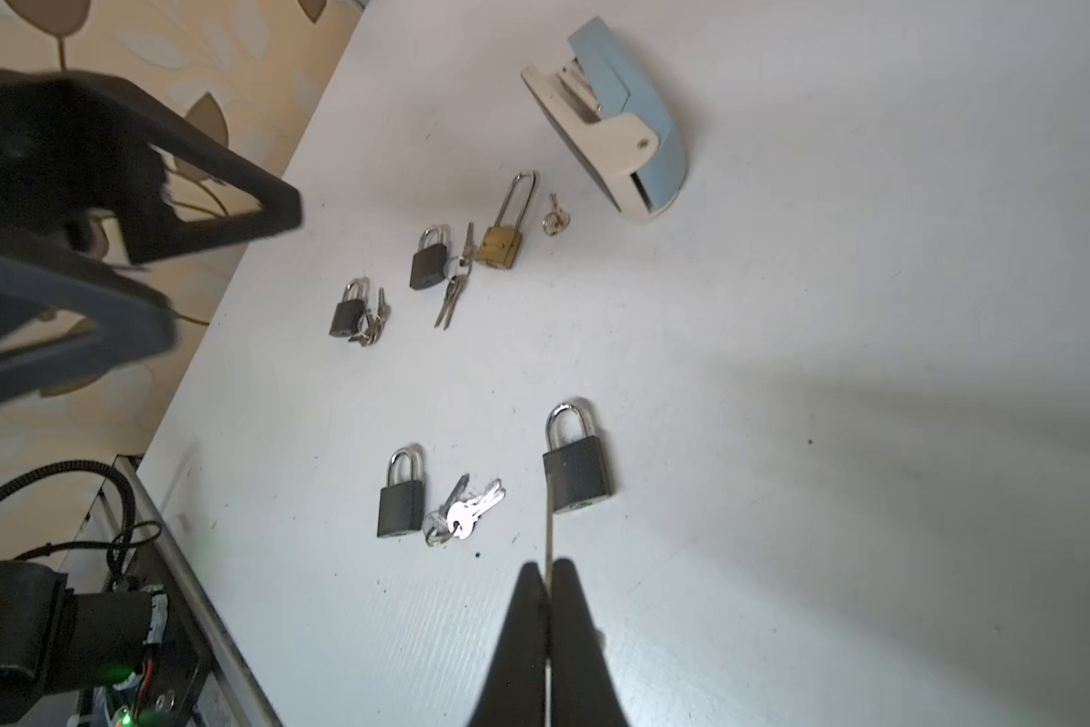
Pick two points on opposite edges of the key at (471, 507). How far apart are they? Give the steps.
Real size ≈ 4.0 cm
Edge pixels: (451, 530), (498, 478)
Size in pixels = sqrt((498 - 451)^2 + (530 - 478)^2) = 70 px
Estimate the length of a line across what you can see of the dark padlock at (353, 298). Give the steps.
Real size ≈ 5.6 cm
Edge pixels: (341, 337), (360, 278)
Size in pixels = sqrt((360 - 341)^2 + (337 - 278)^2) = 62 px
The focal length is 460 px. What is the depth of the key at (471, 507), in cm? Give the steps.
Distance = focal length * real size / size in pixels = 460 * 4.0 / 70 = 26.3 cm
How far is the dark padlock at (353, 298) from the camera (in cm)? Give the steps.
Distance = focal length * real size / size in pixels = 460 * 5.6 / 62 = 41.5 cm
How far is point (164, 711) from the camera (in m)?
0.333
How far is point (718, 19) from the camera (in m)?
0.296
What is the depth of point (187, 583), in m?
0.403
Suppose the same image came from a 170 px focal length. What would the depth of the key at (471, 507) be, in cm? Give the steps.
Distance = focal length * real size / size in pixels = 170 * 4.0 / 70 = 9.7 cm
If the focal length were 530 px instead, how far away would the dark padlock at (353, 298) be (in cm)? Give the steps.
Distance = focal length * real size / size in pixels = 530 * 5.6 / 62 = 47.9 cm
